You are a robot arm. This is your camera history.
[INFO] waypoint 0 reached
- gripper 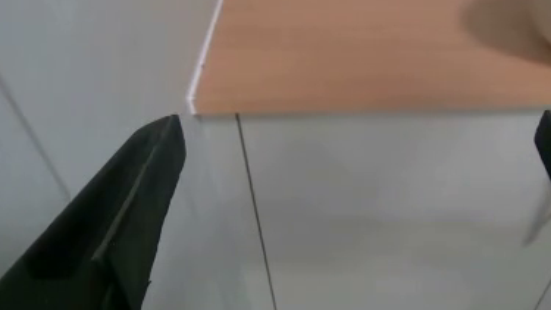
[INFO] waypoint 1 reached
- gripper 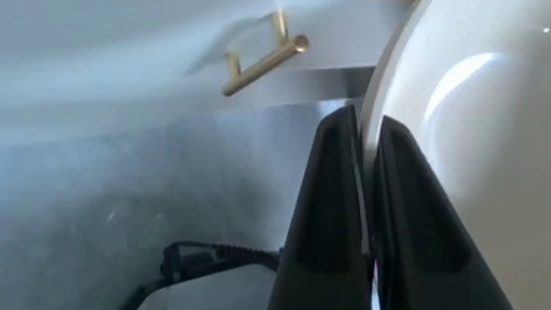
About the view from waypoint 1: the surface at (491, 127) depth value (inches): 6.9
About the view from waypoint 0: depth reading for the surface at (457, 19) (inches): 17.5
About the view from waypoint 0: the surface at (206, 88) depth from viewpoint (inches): 15.7
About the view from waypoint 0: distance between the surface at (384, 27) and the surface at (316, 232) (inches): 8.7
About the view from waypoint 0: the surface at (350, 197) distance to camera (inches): 18.2
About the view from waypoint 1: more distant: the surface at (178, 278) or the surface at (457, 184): surface at (178, 278)
